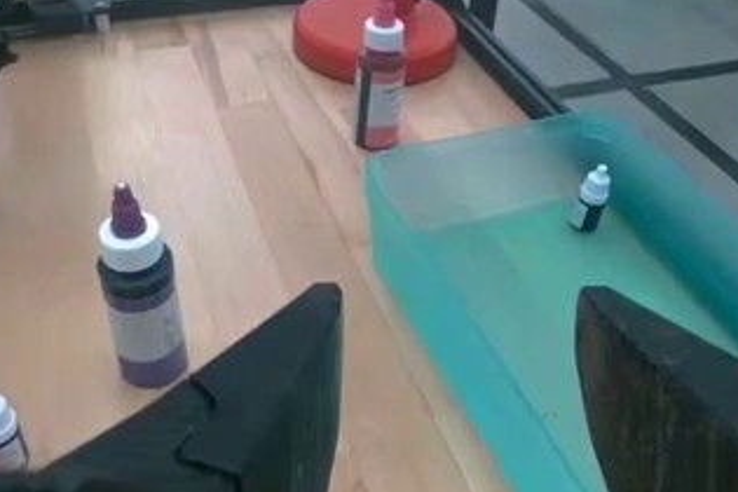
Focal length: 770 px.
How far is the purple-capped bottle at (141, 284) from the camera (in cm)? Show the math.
Physical size ≈ 3.1 cm
Edge pixels: (103, 290), (173, 280)
Size in the image = √((173 - 103)² + (290 - 280)²) = 71 px
Depth = focal length · physical size / size in the image = 770 · 3.1 / 71 = 33.6 cm
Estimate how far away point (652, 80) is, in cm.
239.5
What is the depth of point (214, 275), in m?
0.460
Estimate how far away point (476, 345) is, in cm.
36.5
